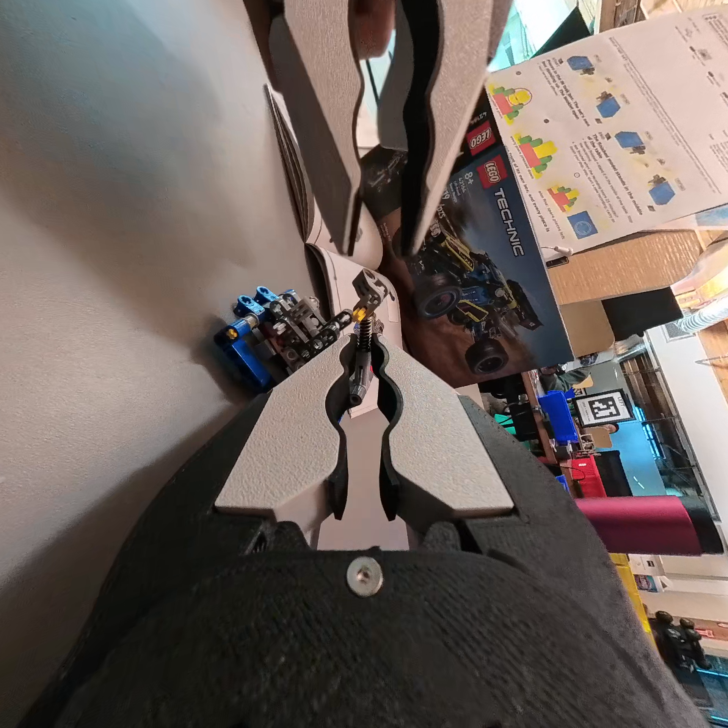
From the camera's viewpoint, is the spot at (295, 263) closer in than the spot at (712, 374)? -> yep
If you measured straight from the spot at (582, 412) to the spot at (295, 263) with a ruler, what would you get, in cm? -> About 263.6 centimeters, straight-line.
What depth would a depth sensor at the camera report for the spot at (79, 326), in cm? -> Its depth is about 10.4 centimeters.
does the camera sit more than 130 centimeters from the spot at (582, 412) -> yep
